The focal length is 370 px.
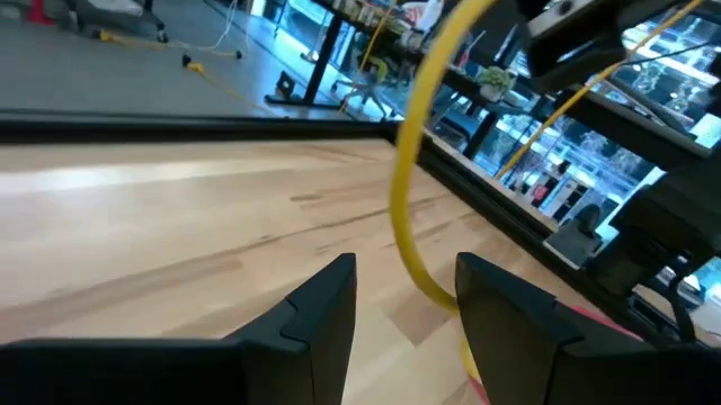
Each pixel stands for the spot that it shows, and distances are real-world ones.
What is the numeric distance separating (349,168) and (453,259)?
6.62 inches

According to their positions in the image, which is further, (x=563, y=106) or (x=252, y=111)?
(x=252, y=111)

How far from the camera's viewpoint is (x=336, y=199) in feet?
1.248

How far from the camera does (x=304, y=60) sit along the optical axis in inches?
163.50

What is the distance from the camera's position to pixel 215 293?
0.229 m

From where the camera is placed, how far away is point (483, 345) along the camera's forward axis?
0.082 metres

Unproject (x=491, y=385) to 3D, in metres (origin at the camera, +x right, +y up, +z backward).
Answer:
(0.028, -0.039, -0.079)

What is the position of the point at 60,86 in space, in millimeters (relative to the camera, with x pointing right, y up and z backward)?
(-1544, 611, -1834)

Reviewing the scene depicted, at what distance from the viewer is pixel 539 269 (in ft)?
1.476

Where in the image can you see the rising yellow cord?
(397, 191)

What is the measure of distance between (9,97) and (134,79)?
0.713 meters

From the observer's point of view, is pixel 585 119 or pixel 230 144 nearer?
pixel 230 144

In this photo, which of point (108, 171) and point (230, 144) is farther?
point (230, 144)

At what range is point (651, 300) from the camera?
466 millimetres

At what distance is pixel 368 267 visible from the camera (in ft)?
1.031

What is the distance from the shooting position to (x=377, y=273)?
1.025 ft

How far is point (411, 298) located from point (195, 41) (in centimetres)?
369.7

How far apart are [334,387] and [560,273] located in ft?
1.485
